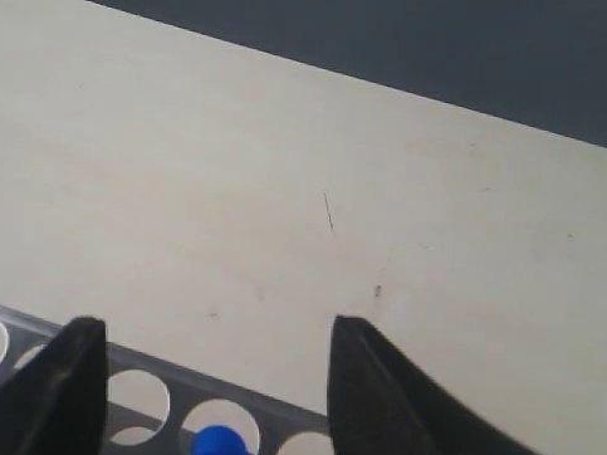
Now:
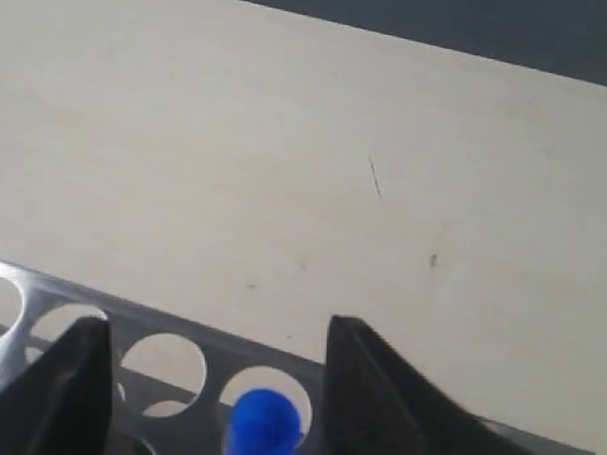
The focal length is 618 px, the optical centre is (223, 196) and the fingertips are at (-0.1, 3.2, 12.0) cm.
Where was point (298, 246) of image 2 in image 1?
[256, 277]
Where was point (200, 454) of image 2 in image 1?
out of view
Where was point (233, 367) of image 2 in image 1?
[194, 400]
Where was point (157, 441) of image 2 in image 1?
out of view
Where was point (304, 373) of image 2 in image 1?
[255, 405]
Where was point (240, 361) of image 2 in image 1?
[200, 394]
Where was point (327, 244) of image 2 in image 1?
[283, 275]
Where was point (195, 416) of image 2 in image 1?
[160, 444]
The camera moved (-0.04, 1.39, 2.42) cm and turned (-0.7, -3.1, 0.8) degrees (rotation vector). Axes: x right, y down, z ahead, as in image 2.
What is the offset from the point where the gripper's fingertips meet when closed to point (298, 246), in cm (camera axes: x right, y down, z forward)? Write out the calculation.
Match in image 1: (256, 277)
Lens distortion: small
Corrected for the turn = (256, 277) rotated by (0.7, 3.1, -0.8) degrees = (291, 269)
Parallax in y = 269 − 246 = 23 px
Pixels from centre = 269 − 196 = 73 px
Depth = (focal length × move down − pixels from centre × move ahead) ÷ parallax = (618 × 1.39 − 73 × 2.42) ÷ 23 = (859.02 − 176.66) ÷ 23 = 682.36 ÷ 23 = 29.7 cm
Right of the camera = (x − centre x) × depth ÷ focal length = (298 − 223) × 29.7 ÷ 618 = 3.6 cm
Down from the camera = (y − centre y) × depth ÷ focal length = (246 − 196) × 29.7 ÷ 618 = 2.4 cm
From the fingertips = (right, down, depth) − fingertips = (3.6, 2.4, 29.7) − (-0.1, 3.2, 12.0) = (3.7, -0.8, 17.7) cm
Between the fingers? no
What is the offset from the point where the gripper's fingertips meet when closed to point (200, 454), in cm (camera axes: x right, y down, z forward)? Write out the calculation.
Match in image 1: out of view, so can't triangulate
Depth by eye ≈ 15.1 cm
Right of the camera = (x − centre x) × depth ÷ focal length = (200 − 223) × 15.1 ÷ 618 = -0.6 cm
Down from the camera = (y − centre y) × depth ÷ focal length = (454 − 196) × 15.1 ÷ 618 = 6.3 cm
From the fingertips = (right, down, depth) − fingertips = (-0.6, 6.3, 15.1) − (-0.1, 3.2, 12.0) = (-0.5, 3.1, 3.1) cm
Between the fingers? no
